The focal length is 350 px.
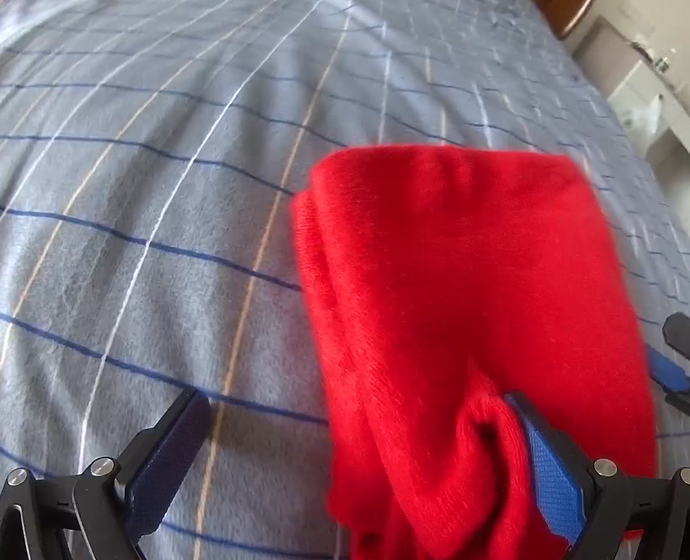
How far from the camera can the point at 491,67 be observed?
0.38 metres

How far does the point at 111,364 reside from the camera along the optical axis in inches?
4.04

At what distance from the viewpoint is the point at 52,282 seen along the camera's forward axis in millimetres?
107

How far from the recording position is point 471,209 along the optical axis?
6.21 inches

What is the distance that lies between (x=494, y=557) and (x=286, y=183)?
0.580ft

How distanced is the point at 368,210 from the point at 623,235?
0.930 feet

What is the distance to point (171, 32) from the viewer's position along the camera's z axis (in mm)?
219

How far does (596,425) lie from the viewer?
0.11m

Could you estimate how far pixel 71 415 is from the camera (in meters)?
0.09

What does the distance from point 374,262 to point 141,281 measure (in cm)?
9.1

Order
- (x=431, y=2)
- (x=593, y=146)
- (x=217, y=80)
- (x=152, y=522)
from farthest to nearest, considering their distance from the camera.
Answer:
(x=431, y=2) > (x=593, y=146) > (x=217, y=80) > (x=152, y=522)

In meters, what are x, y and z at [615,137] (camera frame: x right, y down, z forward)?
(0.486, -0.266, 0.455)

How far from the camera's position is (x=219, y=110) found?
0.18 m

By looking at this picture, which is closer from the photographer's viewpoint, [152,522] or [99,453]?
[152,522]

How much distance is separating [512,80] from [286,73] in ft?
1.08

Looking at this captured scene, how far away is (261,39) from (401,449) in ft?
1.01

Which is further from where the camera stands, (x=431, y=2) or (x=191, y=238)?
(x=431, y=2)

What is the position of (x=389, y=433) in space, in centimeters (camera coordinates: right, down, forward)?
(1.3, 4.5, 9.6)

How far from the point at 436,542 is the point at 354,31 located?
40.7 centimetres

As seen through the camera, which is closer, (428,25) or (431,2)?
(428,25)

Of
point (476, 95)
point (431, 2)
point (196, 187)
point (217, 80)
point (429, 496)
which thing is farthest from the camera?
point (431, 2)

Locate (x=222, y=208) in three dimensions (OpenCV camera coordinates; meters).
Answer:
(-0.055, -0.032, 0.148)

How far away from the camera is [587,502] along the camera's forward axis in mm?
49
